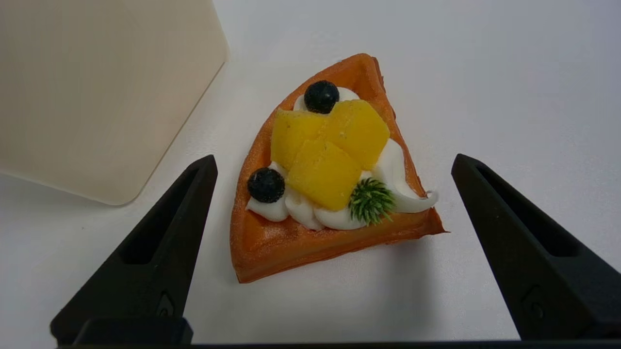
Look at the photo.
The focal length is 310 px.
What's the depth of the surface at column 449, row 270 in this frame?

141 mm

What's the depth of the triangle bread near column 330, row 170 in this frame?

108 mm

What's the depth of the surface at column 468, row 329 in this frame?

133 mm

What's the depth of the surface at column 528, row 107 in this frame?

165 mm

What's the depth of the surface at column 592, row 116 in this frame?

161 mm

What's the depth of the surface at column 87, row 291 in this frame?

66 mm

